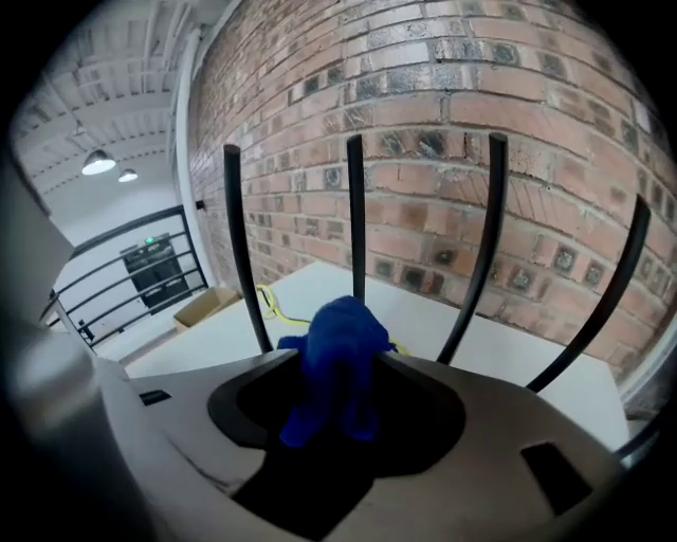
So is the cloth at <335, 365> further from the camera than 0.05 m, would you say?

Yep.

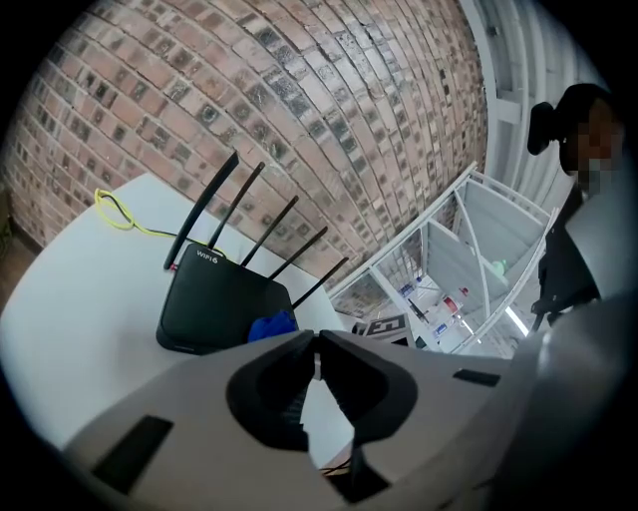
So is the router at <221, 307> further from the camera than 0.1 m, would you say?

Yep.

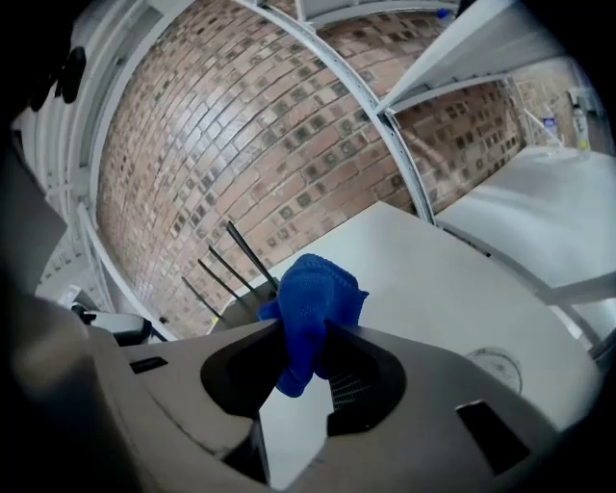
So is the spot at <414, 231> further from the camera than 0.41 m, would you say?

Nope.

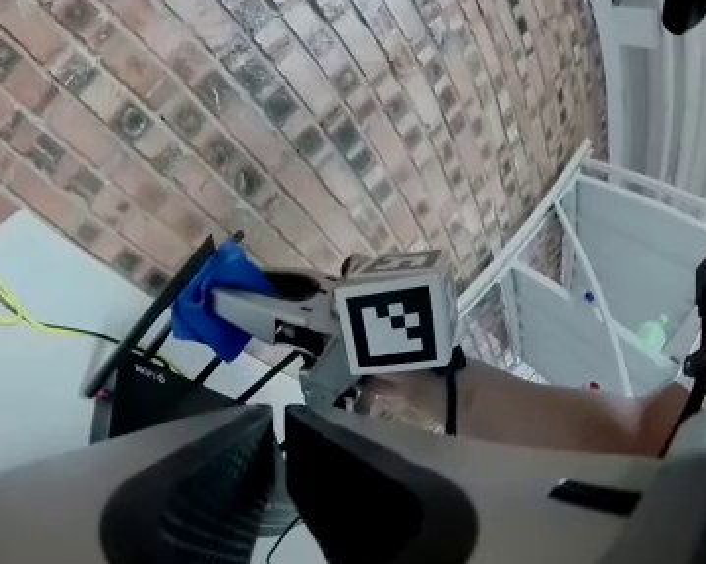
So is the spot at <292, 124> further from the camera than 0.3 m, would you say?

Yep.

